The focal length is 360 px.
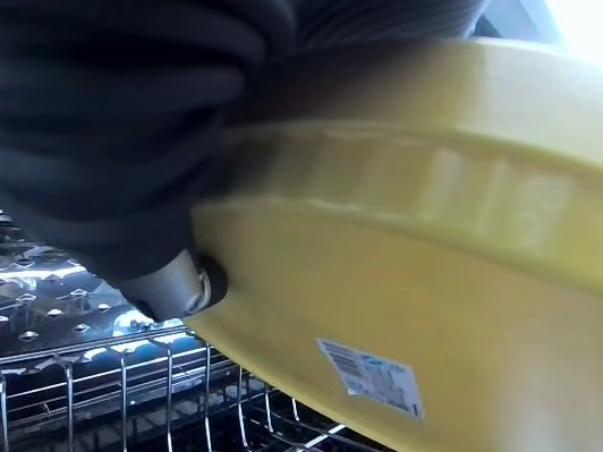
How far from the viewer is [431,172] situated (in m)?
0.06

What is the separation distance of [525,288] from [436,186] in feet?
0.08

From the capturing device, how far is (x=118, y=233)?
6.7 cm

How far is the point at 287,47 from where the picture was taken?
0.07 metres

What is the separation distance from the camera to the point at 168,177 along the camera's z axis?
0.199ft

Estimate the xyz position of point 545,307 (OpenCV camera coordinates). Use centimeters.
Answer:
(4.4, 1.5, 6.7)

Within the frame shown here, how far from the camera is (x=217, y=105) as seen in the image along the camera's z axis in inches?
2.38

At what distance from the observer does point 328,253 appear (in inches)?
3.24

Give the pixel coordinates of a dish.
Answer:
(451, 288)

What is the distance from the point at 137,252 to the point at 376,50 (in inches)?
2.53

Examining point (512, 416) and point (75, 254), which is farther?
point (512, 416)

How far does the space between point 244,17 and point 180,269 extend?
0.198 feet

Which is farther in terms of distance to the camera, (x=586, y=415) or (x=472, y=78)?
(x=586, y=415)

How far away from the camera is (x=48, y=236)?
0.232 feet

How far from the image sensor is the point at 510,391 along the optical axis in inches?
4.01

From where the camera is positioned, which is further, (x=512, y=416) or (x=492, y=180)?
(x=512, y=416)

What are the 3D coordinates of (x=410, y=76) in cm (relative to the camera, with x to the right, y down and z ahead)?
(2.0, -2.7, 6.8)

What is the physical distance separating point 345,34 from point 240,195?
0.123ft
